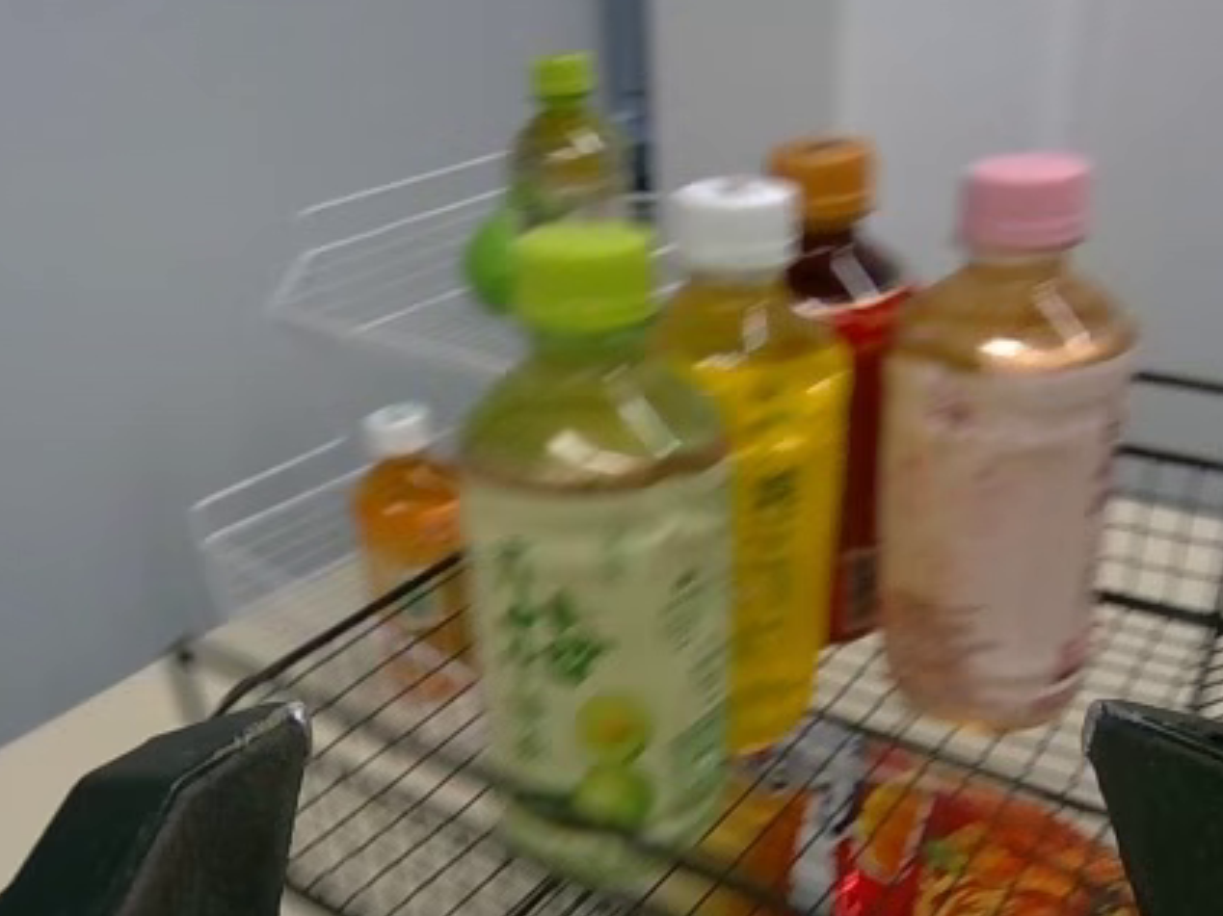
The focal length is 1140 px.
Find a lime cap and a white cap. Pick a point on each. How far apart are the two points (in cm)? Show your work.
Lime cap: pixel (582, 273), depth ~ 22.0 cm
White cap: pixel (735, 221), depth ~ 26.5 cm
Offset in the image plane ~ 4.4 cm
Depth offset = 26.5 - 22.0 = 4.5 cm
Distance = sqrt(offset in the image plane**2 + depth offset**2) = sqrt(4.4**2 + 4.5**2) = 6.3 cm
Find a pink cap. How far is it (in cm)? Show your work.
Pixel: (1024, 200)
Edges: (964, 202), (1085, 202)
Apparent size = 1085 - 964 = 121 px
Real size ~ 2.8 cm
Distance from the camera = focal length * real size / apparent size = 1140 * 2.8 / 121 = 26.4 cm
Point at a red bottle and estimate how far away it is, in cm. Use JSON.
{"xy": [851, 287], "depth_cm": 31.5}
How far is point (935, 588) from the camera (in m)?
0.307
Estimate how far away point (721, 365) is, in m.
0.274
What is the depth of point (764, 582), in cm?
29.9
